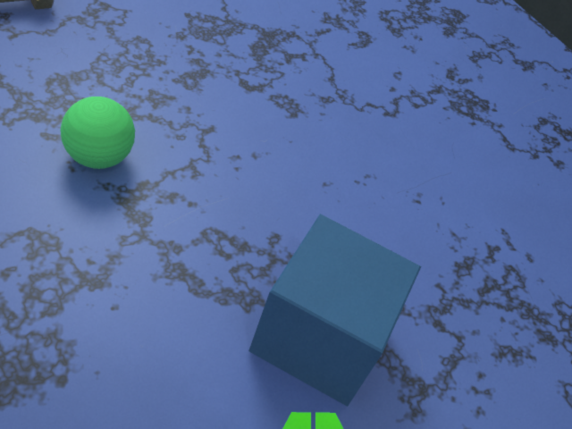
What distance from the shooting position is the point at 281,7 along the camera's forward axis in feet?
1.155

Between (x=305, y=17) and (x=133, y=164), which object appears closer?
(x=133, y=164)

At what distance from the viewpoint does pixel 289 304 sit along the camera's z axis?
0.638 feet

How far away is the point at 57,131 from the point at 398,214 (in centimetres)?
13.7

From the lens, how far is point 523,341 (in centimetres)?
24.7

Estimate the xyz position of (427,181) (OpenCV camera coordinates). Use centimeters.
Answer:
(6.0, -1.4, 29.1)

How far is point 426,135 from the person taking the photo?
12.25 inches

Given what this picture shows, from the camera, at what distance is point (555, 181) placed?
310mm

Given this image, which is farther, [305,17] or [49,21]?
[305,17]

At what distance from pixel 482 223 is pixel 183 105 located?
134mm

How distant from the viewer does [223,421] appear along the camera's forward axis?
0.205 m

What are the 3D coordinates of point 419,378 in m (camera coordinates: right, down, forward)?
(0.045, 0.055, 0.228)

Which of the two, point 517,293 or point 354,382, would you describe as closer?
point 354,382

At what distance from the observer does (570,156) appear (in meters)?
0.324

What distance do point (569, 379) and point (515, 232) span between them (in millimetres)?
66

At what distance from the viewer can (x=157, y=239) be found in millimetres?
242

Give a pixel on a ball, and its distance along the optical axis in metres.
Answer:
[97,132], 0.238 metres

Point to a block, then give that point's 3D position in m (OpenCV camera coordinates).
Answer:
(333, 309), at (0.014, 0.027, 0.195)

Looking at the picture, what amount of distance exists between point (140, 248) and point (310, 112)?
0.107m
